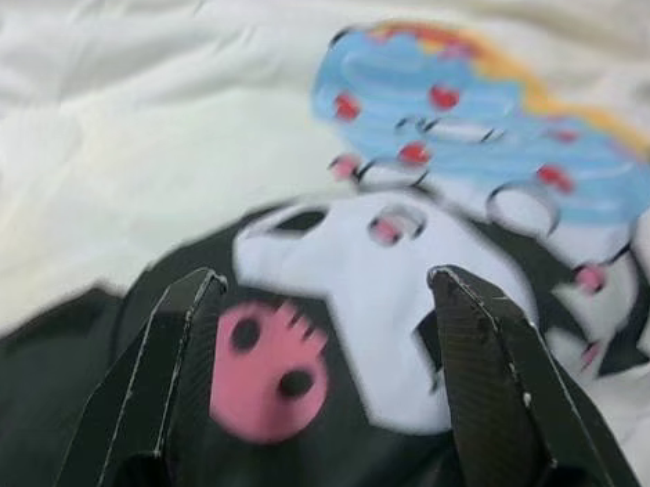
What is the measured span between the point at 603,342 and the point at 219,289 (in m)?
0.159

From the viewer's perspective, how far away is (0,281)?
7.11 inches

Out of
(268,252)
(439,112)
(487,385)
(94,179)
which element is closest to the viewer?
(487,385)

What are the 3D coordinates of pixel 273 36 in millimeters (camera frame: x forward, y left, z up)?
(268, 25, 99)

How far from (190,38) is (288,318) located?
14.8 centimetres

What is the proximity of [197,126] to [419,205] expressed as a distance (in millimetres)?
97

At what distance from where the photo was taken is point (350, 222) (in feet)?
0.658

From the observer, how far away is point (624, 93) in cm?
29.9

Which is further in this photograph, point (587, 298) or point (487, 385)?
point (587, 298)

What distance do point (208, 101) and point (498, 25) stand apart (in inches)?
6.11

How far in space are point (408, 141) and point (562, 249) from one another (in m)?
0.074

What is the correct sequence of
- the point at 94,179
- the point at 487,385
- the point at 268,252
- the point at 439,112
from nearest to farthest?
the point at 487,385 < the point at 268,252 < the point at 94,179 < the point at 439,112

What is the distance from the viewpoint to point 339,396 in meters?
0.170

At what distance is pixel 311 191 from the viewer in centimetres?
22.1

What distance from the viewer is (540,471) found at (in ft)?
0.234

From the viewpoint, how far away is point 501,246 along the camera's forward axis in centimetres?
20.5

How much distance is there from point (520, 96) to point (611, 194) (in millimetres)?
64

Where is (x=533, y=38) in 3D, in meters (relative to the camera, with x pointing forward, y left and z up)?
(0.290, -0.104, 0.103)

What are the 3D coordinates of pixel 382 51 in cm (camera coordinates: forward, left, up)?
(27.2, -2.7, 9.2)

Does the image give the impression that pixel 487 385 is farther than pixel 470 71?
No

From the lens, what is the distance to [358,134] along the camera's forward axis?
24.6cm

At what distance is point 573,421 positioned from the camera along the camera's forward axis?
7.4 cm

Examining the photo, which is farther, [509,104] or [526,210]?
[509,104]
